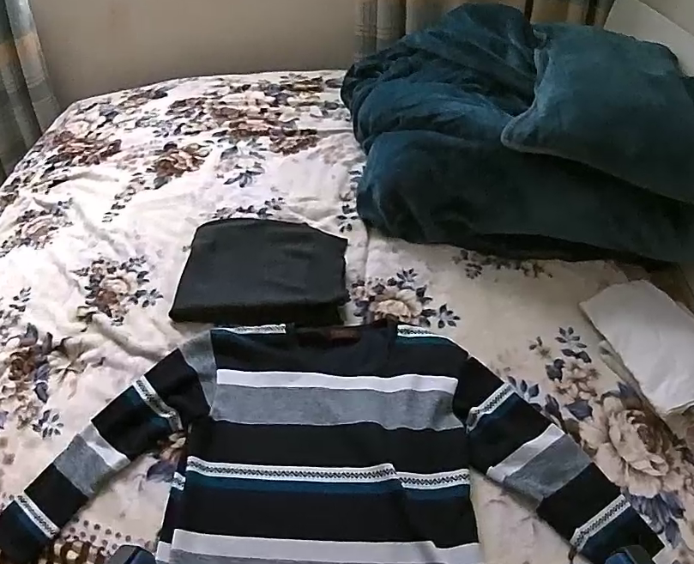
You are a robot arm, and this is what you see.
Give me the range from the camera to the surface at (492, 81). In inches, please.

43 inches.

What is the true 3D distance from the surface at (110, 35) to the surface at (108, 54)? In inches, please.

3 inches.

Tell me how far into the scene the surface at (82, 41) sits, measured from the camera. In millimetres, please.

1818 millimetres.

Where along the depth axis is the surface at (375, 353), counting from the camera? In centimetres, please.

83 centimetres.

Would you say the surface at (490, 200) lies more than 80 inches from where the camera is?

No.

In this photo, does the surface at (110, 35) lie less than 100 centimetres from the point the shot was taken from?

No.

